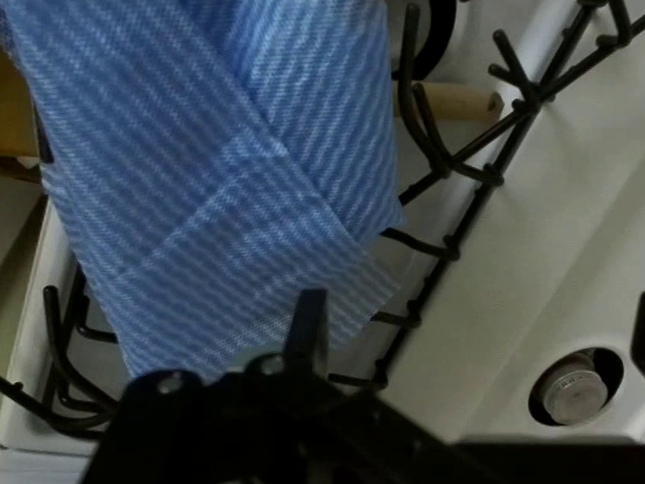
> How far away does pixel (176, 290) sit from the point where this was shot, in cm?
26.4 cm
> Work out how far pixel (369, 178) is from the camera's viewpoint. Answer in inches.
10.1 in
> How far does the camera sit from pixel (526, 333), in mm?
457 mm
